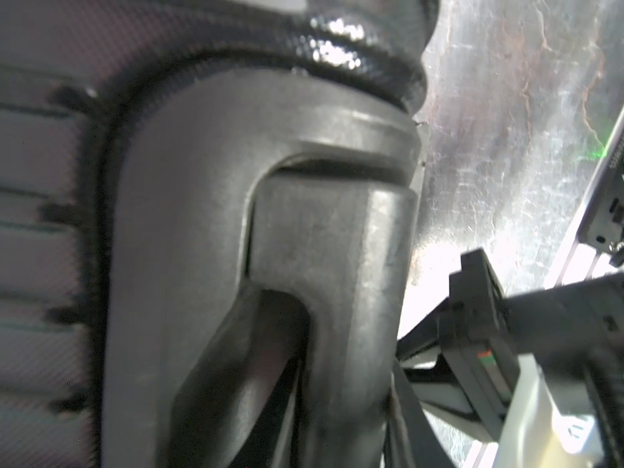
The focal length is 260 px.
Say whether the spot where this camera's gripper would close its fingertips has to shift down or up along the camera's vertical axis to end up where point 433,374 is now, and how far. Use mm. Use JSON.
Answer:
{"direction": "down", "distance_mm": 32}

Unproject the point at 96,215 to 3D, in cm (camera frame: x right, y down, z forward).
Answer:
(-4.7, -0.4, 6.3)

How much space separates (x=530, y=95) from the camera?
243mm

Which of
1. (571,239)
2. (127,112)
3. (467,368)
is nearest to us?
(127,112)

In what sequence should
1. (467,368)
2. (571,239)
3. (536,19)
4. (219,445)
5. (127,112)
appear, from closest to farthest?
(127,112), (219,445), (467,368), (536,19), (571,239)

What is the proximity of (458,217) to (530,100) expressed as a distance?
0.132m

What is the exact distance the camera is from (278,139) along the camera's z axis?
54 mm

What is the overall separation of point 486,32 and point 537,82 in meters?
0.071

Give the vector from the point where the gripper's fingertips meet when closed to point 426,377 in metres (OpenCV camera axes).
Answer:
(0.062, 0.035, 0.062)

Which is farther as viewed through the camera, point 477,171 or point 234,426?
point 477,171

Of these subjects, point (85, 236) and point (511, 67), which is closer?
point (85, 236)

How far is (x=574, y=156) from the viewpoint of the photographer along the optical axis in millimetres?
250

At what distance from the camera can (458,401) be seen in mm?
149

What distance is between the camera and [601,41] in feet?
0.769

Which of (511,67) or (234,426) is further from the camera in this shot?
(511,67)

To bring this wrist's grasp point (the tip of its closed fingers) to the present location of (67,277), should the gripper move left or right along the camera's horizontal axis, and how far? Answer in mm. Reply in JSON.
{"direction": "left", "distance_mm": 64}

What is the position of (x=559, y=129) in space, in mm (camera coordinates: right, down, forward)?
(258, -102, 246)

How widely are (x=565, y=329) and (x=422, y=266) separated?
152 millimetres

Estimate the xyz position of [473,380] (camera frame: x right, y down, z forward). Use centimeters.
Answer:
(8.6, 7.2, 13.1)

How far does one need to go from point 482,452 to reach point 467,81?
1.271 feet

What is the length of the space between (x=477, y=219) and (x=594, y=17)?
8.71 inches

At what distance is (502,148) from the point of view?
0.250m

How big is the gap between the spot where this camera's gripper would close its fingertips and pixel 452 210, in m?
0.226

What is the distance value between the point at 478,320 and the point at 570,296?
51 mm

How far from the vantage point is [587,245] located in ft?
0.847

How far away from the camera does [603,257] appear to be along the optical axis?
0.852ft

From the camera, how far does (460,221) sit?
10.25 inches
